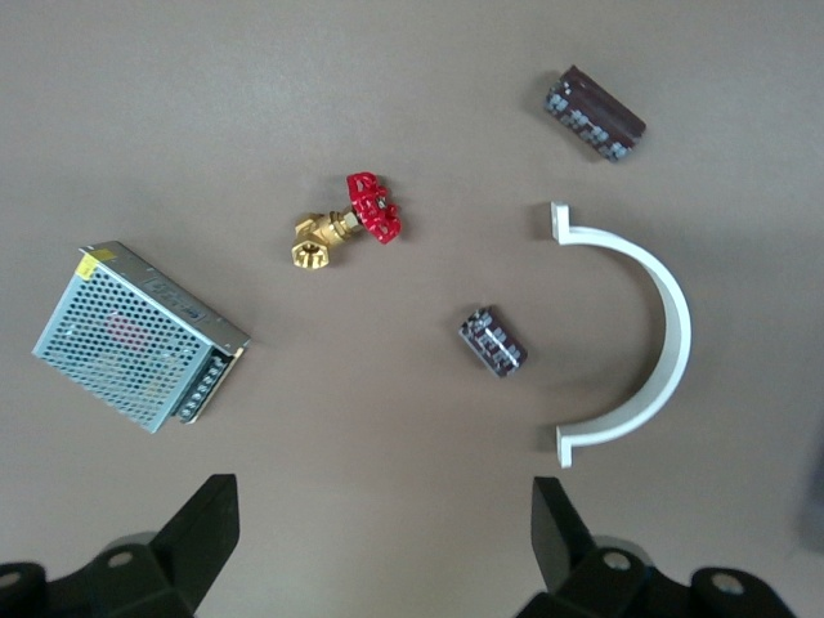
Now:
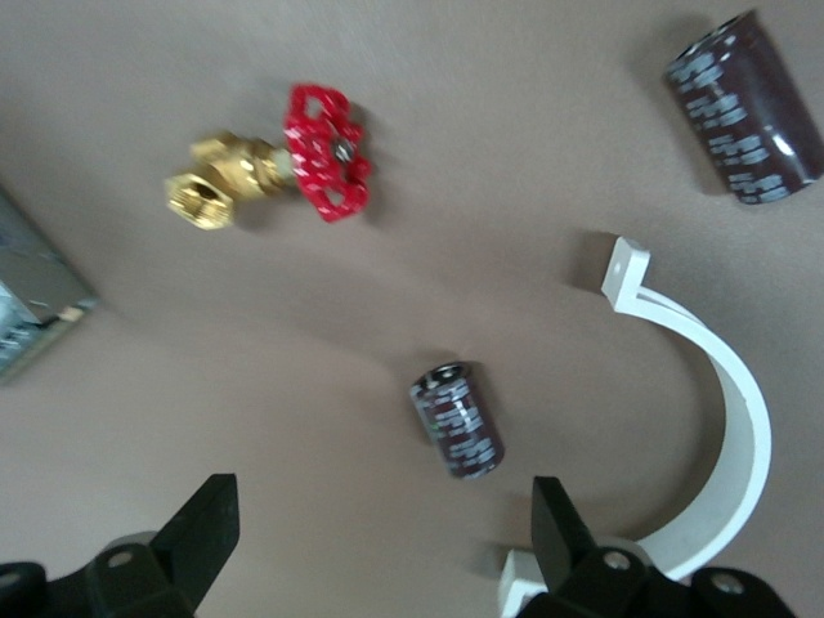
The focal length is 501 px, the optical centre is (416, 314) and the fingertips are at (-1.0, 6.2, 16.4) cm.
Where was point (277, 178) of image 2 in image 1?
[348, 229]
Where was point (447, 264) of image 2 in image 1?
[457, 250]
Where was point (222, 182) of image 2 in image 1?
[319, 240]
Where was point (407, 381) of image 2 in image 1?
[456, 329]
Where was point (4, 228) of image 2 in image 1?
[193, 308]
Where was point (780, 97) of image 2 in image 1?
[604, 103]
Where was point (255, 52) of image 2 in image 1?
[313, 164]
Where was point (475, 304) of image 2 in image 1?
[481, 269]
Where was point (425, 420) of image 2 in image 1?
[472, 345]
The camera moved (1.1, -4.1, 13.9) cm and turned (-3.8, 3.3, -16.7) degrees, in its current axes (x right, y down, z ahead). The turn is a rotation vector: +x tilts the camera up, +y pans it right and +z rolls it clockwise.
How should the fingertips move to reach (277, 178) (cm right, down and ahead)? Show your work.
Same point in image 1: (348, 229)
Lens distortion: small
With the camera's turn undone = (348, 229) rotated by (3.8, -3.3, 16.7) degrees = (350, 173)
Disparity in x = 350 - 277 = 73 px
Pixels from centre = 350 - 416 = -66 px
Depth = (focal length * move right - pixels from centre * move ahead) / disparity = (501 * 1.1 - (-66) * 13.9) / 73 = (551.1 - (-917.4)) / 73 = 1468.5 / 73 = 20.1 cm
Right of the camera = (x - centre x) * depth / focal length = (277 - 416) * 20.1 / 501 = -5.6 cm
Down from the camera = (y - centre y) * depth / focal length = (178 - 314) * 20.1 / 501 = -5.5 cm
From the fingertips = (right, down, depth) - fingertips = (-5.6, -5.5, 20.1) - (-1.0, 6.2, 16.4) = (-4.6, -11.7, 3.7) cm
Between the fingers? no
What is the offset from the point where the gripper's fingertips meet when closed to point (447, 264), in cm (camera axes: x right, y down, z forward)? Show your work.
Same point in image 1: (457, 250)
Lens distortion: small
With the camera's turn undone = (457, 250) rotated by (3.8, -3.3, 16.7) degrees = (450, 227)
Disparity in y = 227 - 264 = -37 px
Pixels from centre = 227 - 314 = -87 px
Depth = (focal length * move down - pixels from centre * move ahead) / disparity = (501 * (-4.1) - (-87) * 13.9) / (-37) = (-2054.1 - (-1209.3)) / (-37) = -844.8 / (-37) = 22.8 cm
Right of the camera = (x - centre x) * depth / focal length = (447 - 416) * 22.8 / 501 = 1.4 cm
Down from the camera = (y - centre y) * depth / focal length = (264 - 314) * 22.8 / 501 = -2.3 cm
From the fingertips = (right, down, depth) - fingertips = (1.4, -2.3, 22.8) - (-1.0, 6.2, 16.4) = (2.4, -8.5, 6.4) cm
Between the fingers? no
